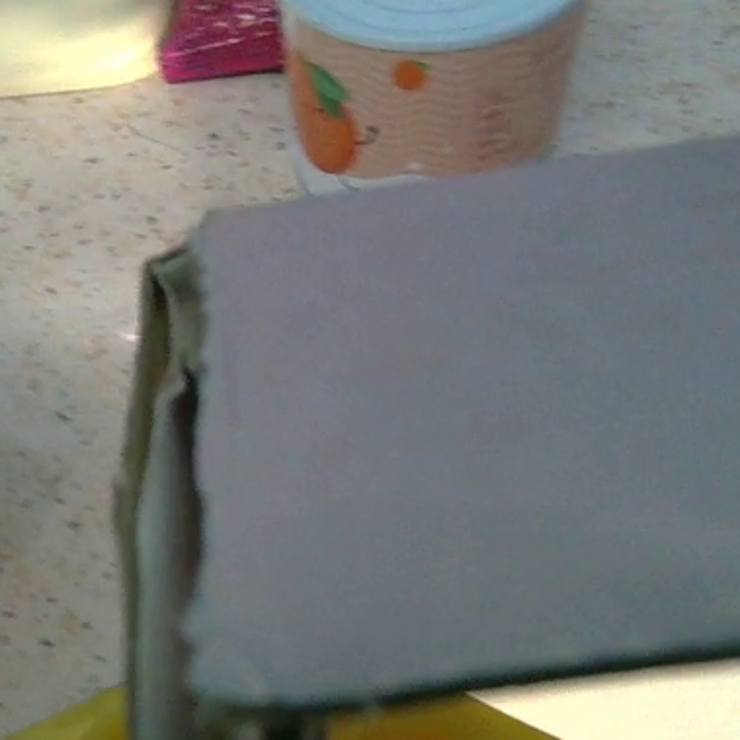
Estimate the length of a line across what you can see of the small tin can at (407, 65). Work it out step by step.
Real size ≈ 6.6 cm
Edge pixels: (286, 65), (571, 65)
Size in pixels = 571 − 286 = 285 px
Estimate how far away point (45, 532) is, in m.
0.174
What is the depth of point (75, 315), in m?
0.208
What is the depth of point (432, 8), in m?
0.162
